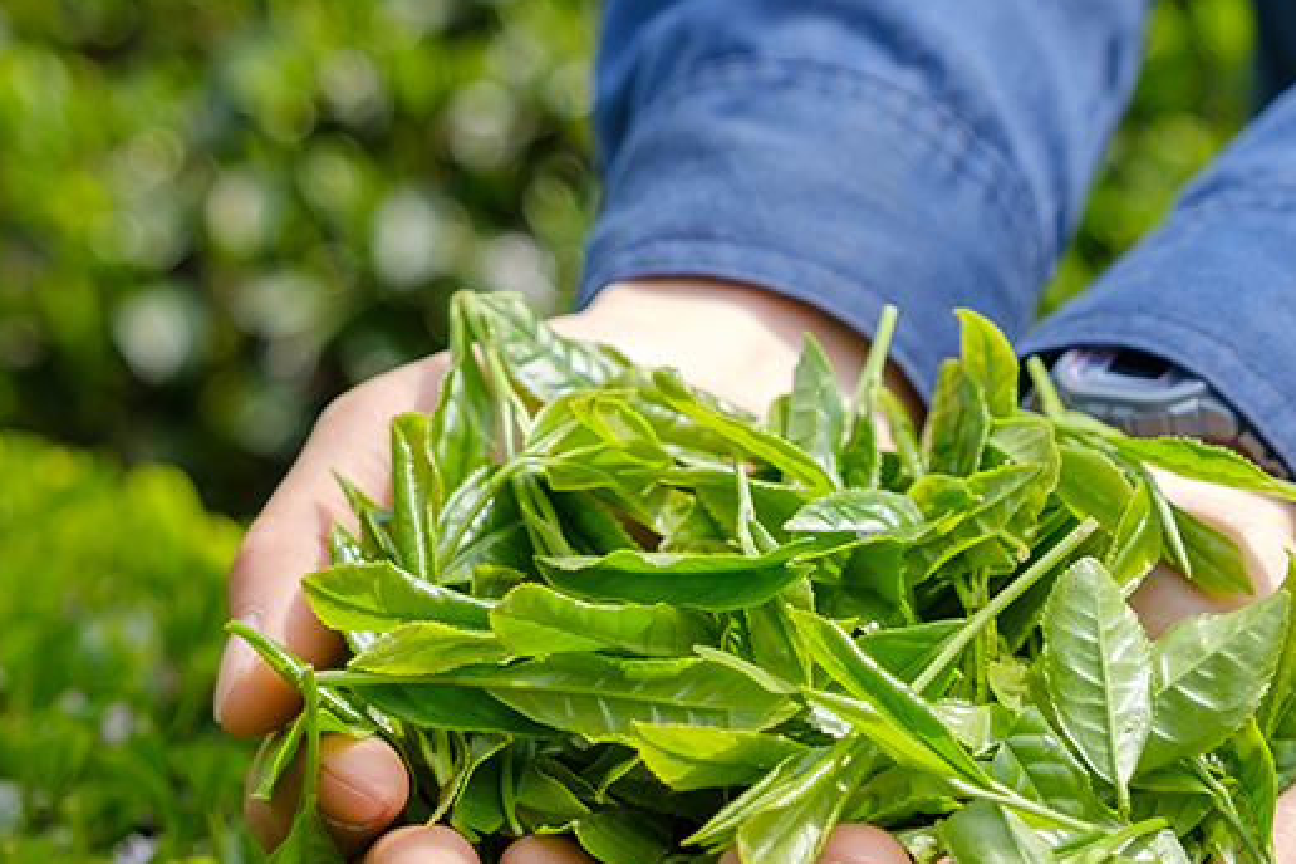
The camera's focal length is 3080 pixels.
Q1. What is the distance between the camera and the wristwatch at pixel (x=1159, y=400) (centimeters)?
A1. ~51.6 cm

